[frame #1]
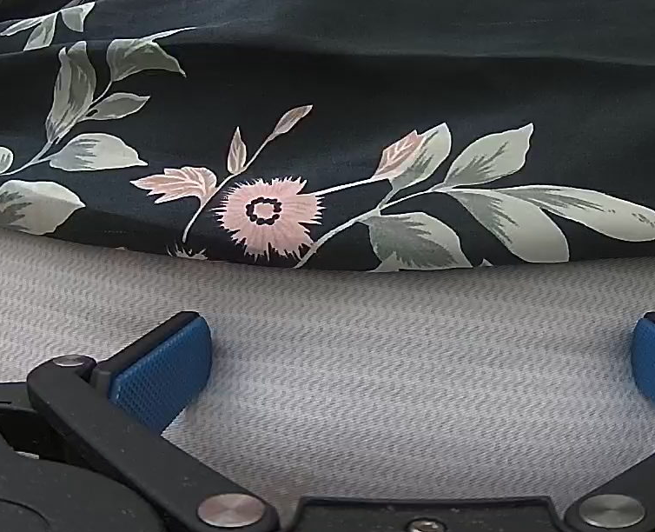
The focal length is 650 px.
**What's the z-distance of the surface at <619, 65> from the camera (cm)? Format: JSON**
{"result_cm": 18.1}

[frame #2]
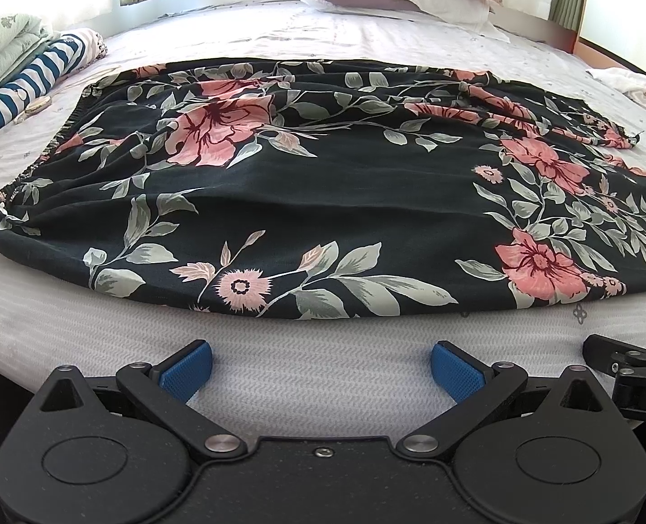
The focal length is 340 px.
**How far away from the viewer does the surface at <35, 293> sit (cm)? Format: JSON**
{"result_cm": 15.8}

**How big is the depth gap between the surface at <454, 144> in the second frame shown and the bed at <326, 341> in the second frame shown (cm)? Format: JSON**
{"result_cm": 12.9}

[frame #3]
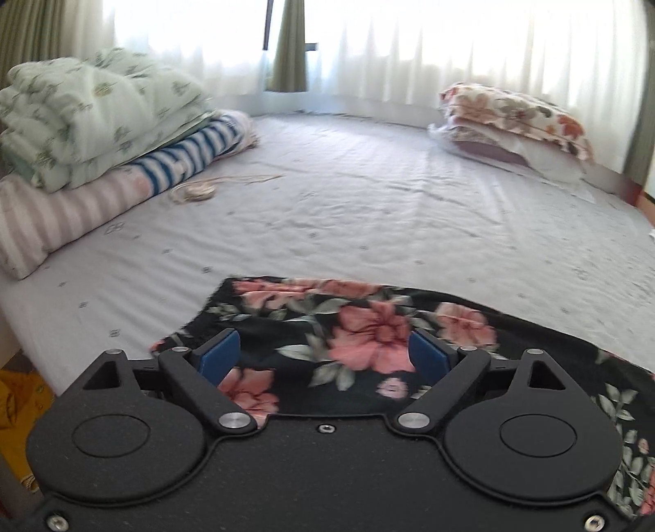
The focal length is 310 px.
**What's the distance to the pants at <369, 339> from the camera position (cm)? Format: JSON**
{"result_cm": 29.4}

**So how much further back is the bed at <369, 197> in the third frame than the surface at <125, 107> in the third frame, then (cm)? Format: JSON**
{"result_cm": 22.6}

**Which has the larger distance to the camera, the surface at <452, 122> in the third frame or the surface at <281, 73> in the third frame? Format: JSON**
{"result": "surface at <281, 73> in the third frame"}

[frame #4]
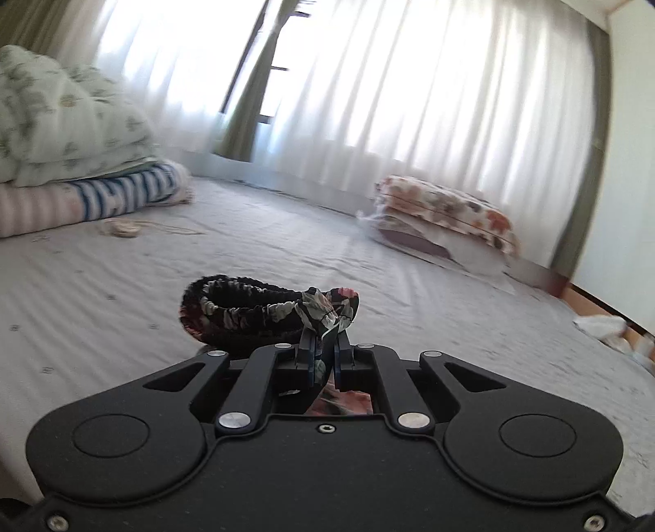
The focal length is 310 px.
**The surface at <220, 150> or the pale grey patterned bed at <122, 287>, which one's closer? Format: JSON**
{"result": "pale grey patterned bed at <122, 287>"}

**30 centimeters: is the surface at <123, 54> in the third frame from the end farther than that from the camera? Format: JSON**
{"result": true}

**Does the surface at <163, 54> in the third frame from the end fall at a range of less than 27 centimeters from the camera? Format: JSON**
{"result": false}

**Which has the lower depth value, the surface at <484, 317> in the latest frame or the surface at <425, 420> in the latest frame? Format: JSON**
{"result": "surface at <425, 420> in the latest frame"}

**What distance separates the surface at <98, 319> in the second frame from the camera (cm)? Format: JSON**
{"result_cm": 15.2}

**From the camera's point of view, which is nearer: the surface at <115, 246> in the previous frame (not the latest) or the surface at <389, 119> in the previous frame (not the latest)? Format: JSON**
{"result": "surface at <115, 246> in the previous frame (not the latest)"}

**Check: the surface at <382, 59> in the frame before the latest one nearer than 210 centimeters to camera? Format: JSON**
{"result": true}

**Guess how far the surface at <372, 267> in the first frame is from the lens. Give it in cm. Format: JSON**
{"result_cm": 15.7}

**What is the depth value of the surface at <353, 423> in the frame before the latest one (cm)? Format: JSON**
{"result_cm": 5.9}

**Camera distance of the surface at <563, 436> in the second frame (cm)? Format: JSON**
{"result_cm": 5.1}

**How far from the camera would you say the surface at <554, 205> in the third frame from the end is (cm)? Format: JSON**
{"result_cm": 22.7}

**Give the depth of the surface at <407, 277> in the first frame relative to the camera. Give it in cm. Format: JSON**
{"result_cm": 16.0}

